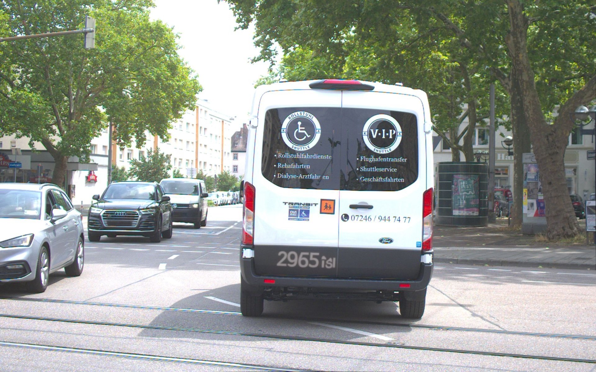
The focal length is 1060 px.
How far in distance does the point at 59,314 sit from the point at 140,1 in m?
64.7

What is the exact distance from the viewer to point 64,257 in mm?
14732

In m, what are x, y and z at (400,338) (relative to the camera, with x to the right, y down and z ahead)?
(1.00, 1.49, 10.18)

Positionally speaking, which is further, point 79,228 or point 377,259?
point 79,228

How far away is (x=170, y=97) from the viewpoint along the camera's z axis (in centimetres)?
6755

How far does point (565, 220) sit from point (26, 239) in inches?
833

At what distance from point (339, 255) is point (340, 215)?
0.39 meters

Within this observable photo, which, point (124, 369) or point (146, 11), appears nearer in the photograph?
point (124, 369)

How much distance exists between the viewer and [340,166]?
1024 centimetres

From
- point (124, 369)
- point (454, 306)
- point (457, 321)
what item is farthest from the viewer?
point (454, 306)

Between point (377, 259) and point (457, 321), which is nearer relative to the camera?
point (377, 259)

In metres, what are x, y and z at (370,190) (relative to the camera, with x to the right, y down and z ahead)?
(0.72, 0.08, 10.28)

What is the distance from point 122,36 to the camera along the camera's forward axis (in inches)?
2639

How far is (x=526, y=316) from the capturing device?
12.5m

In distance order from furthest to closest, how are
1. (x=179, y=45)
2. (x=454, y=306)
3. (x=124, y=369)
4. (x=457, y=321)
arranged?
(x=179, y=45)
(x=454, y=306)
(x=457, y=321)
(x=124, y=369)

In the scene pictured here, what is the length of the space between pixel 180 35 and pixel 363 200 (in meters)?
59.6

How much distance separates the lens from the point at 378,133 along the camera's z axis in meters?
10.3

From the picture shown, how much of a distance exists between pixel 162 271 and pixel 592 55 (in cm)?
3176

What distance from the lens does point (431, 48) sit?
47.1 metres

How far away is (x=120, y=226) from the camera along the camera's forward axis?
27.7m

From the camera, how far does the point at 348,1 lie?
33.3 meters

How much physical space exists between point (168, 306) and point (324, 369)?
4666 mm

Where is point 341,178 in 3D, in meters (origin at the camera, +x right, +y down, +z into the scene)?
(0.43, -0.03, 10.22)
